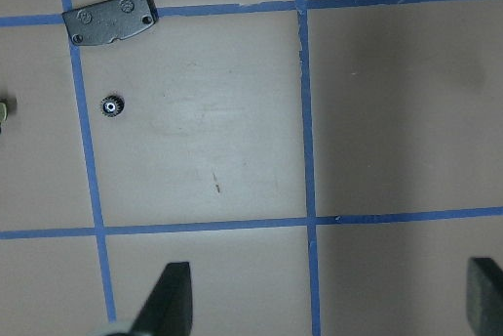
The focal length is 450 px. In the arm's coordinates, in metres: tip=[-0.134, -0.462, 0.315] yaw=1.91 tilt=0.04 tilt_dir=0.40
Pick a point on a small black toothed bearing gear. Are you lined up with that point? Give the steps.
Small black toothed bearing gear: pixel (111, 105)
Going straight down, the gripper lands at: (304, 113)
Offset right in the picture ~ -0.203 m
Offset up in the picture ~ 0.016 m
Picture right, in the arm's axes = (cos(yaw), sin(yaw)) = (cos(1.91), sin(1.91)) = (-0.333, 0.943)
Picture up, in the arm's axes = (-sin(yaw), cos(yaw)) = (-0.943, -0.333)
Move = offset right * picture right + offset up * picture up = -0.203 * (-0.333, 0.943) + 0.016 * (-0.943, -0.333) = (0.053, -0.197) m
Goal = tip + move = (-0.134, -0.462) + (0.053, -0.197) = (-0.081, -0.659) m
Distance to move = sqrt(0.053**2 + (-0.197)**2) = 0.204 m
Lined up (within 0.02 m)? 0.204 >= 0.02, so no
